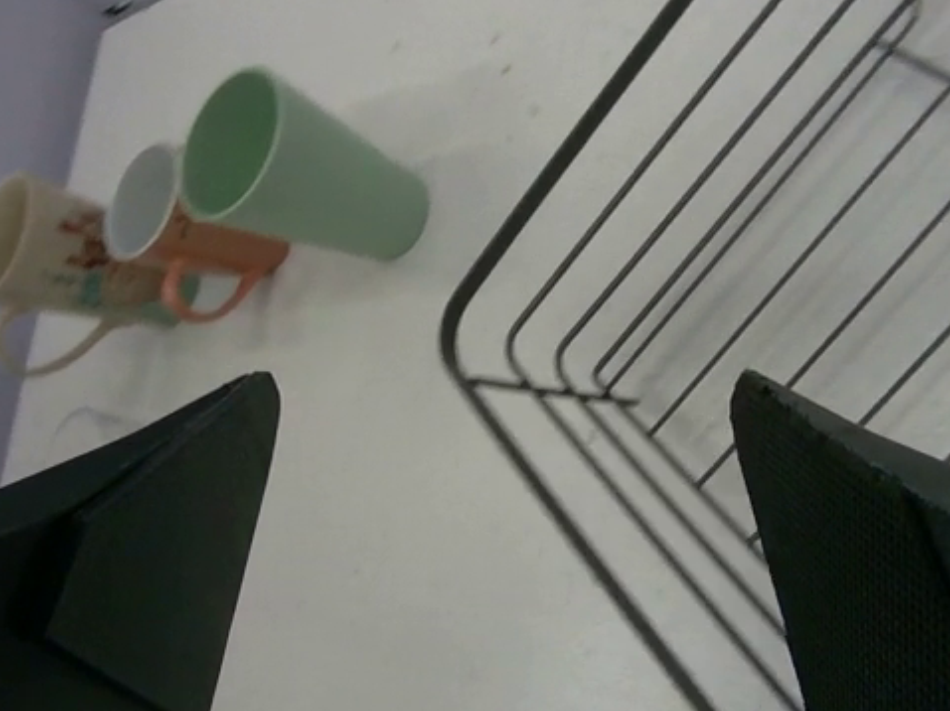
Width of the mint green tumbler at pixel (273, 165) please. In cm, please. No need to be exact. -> My estimate is 7 centimeters.
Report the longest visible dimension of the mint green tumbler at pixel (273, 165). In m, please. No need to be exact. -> Approximately 0.14 meters.
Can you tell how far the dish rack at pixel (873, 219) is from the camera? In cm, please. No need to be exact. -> Close to 33 centimeters.
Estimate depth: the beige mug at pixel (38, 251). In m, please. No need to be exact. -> Depth: 0.52 meters.
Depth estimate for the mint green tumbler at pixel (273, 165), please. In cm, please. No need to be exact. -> It's about 38 centimeters away.
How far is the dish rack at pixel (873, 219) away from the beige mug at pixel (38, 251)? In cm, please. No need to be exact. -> ~50 centimeters
